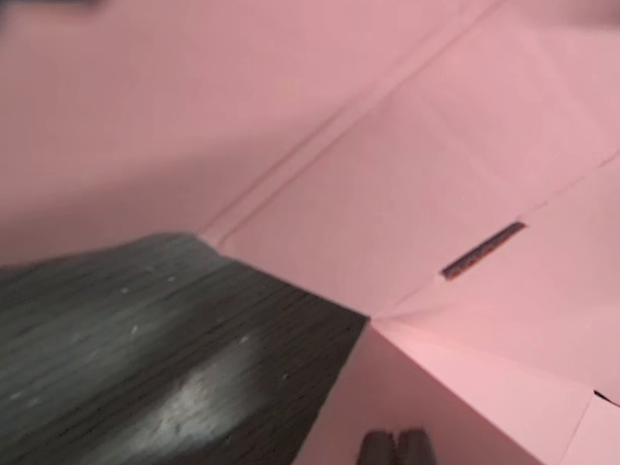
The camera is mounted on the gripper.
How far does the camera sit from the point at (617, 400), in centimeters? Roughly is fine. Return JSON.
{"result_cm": 19}

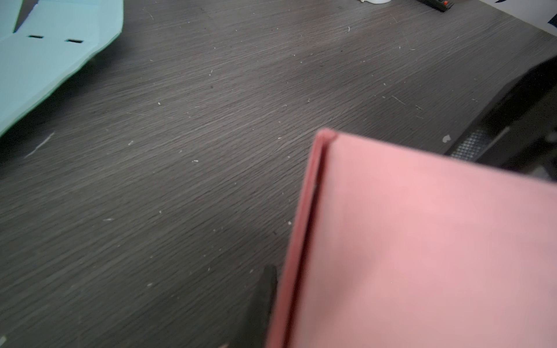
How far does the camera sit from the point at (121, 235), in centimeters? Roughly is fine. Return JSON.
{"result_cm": 12}

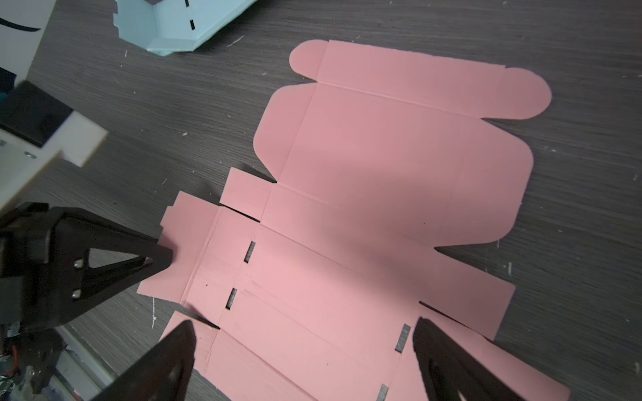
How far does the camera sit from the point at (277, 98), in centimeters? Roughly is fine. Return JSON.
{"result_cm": 23}

